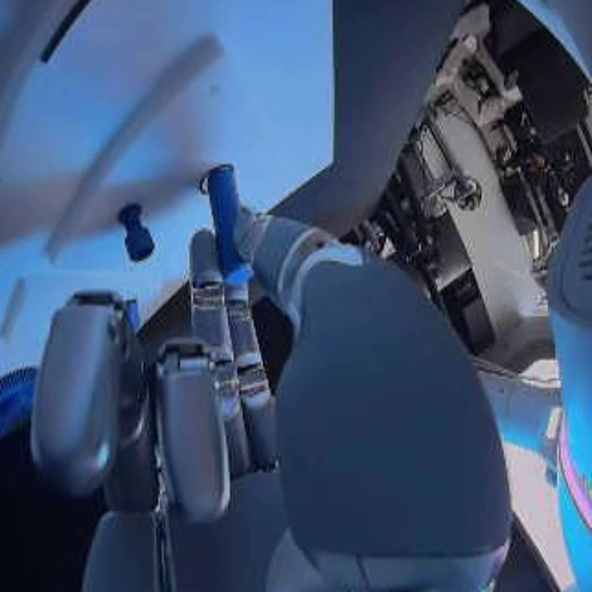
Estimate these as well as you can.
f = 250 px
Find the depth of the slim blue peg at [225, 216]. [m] 0.123
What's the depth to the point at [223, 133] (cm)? 11.1
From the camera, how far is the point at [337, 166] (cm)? 24.6
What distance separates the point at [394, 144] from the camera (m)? 0.281
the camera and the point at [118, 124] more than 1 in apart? yep
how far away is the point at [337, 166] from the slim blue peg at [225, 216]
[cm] 16.4
